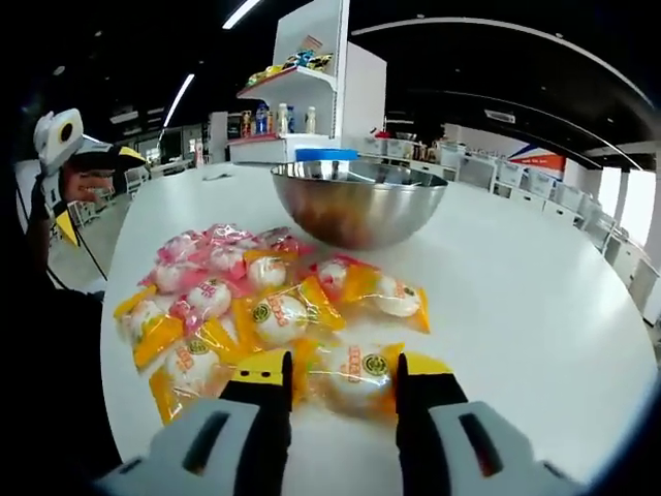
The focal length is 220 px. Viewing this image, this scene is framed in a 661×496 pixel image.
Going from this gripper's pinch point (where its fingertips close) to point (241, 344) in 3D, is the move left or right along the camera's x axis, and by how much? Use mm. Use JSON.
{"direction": "left", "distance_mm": 71}

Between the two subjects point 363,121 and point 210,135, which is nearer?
point 363,121

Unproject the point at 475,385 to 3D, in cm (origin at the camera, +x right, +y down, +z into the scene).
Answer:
(8.5, 8.6, 9.6)

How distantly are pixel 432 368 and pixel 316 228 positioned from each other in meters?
0.153

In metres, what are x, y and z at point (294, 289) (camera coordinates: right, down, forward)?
(-0.032, 0.029, 0.151)

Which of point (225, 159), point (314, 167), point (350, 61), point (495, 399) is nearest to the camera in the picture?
point (495, 399)

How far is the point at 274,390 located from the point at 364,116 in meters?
3.372

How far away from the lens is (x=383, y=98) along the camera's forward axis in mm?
2960

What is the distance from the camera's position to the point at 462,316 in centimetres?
15.3

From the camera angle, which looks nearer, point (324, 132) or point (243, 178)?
point (243, 178)

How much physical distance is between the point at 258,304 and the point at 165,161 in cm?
759.5

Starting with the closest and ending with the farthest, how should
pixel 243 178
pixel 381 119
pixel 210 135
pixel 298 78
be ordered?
pixel 243 178
pixel 298 78
pixel 381 119
pixel 210 135

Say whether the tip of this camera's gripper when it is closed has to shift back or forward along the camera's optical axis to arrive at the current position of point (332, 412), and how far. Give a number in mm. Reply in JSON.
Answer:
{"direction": "back", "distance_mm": 39}

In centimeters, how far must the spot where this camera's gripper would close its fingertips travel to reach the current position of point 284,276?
8.1

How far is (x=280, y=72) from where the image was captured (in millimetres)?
828

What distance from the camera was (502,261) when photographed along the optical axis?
23.9 centimetres

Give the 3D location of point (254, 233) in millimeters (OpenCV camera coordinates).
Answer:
(-117, -21, 280)

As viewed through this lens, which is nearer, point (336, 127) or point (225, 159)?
point (336, 127)

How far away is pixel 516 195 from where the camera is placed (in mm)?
1574

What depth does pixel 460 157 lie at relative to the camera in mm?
1847

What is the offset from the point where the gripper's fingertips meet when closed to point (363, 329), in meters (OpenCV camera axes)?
(0.004, 0.000, 0.015)

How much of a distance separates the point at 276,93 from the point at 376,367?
60.55 inches

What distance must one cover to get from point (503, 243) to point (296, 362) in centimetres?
36.6

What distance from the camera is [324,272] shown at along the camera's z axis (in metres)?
0.174

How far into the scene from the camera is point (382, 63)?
2645 mm

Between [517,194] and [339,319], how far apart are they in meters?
2.326

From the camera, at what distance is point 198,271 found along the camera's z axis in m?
0.179
